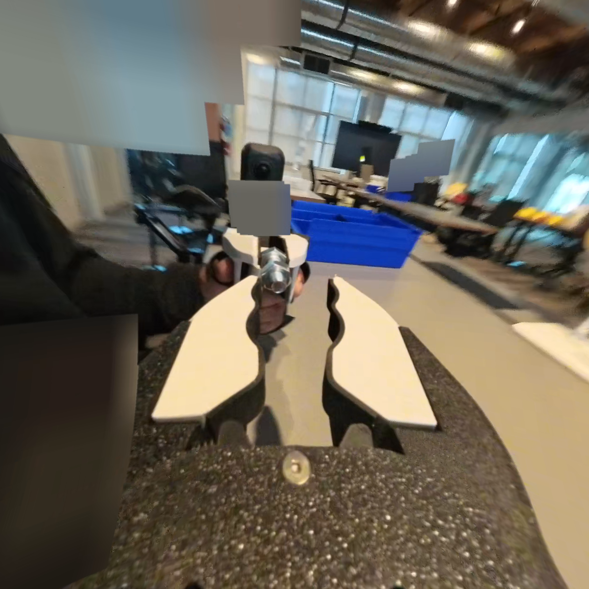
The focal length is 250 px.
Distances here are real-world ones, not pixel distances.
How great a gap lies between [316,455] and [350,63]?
270.88 inches

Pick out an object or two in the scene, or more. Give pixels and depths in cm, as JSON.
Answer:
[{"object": "white sheet", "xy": [557, 344], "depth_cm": 42.7}, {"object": "nut", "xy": [275, 271], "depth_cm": 14.5}]

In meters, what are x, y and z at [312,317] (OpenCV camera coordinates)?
(0.028, 0.036, 0.379)

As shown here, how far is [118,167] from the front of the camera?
344.7 centimetres

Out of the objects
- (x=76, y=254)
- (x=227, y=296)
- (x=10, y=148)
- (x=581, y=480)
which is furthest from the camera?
(x=76, y=254)

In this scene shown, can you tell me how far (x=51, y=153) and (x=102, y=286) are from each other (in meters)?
2.962

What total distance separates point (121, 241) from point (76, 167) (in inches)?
36.23

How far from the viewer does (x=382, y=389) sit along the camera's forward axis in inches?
2.67

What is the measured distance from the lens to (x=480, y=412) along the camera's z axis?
63 millimetres

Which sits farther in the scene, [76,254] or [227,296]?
[76,254]

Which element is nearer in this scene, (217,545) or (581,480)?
(217,545)

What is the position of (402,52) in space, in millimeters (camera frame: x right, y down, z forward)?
(1873, -4185, 4281)

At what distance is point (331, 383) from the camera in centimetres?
7.0

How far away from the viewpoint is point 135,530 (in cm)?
4.1

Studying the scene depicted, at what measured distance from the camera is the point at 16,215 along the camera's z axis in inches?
8.95

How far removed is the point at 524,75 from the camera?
4.280 metres

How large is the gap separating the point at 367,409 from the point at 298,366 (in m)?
0.230

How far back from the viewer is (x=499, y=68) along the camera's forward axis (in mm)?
4217
